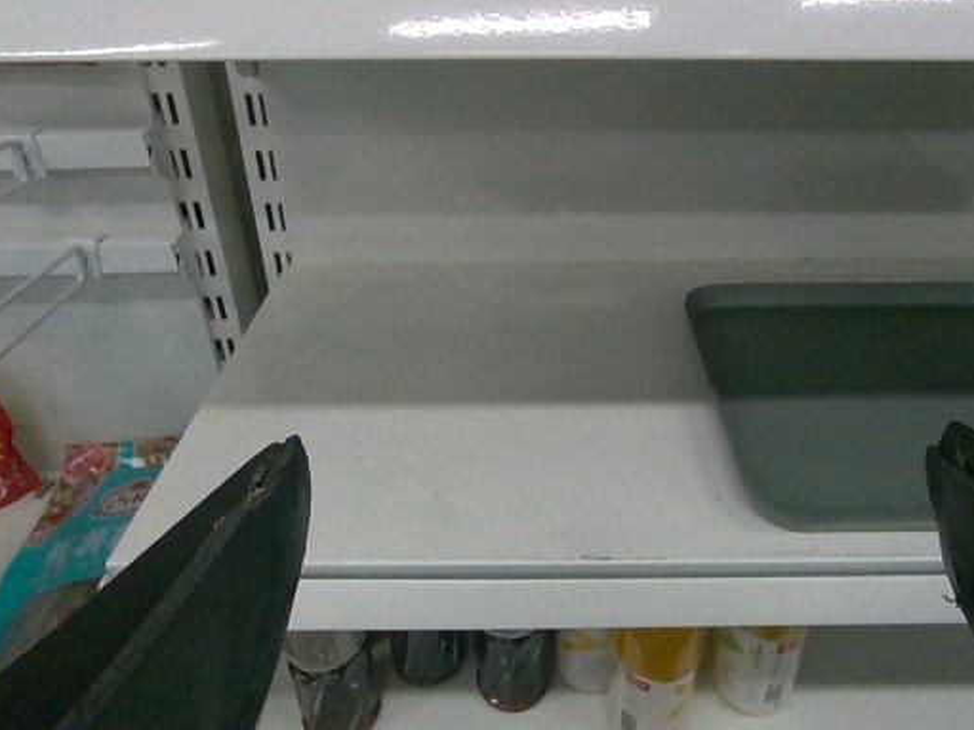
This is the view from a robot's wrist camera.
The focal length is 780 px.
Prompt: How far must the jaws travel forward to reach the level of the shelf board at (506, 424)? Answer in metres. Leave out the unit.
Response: 0.31

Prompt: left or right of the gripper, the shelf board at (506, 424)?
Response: left

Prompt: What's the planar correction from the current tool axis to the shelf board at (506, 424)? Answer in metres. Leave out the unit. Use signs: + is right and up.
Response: -0.04, -0.26

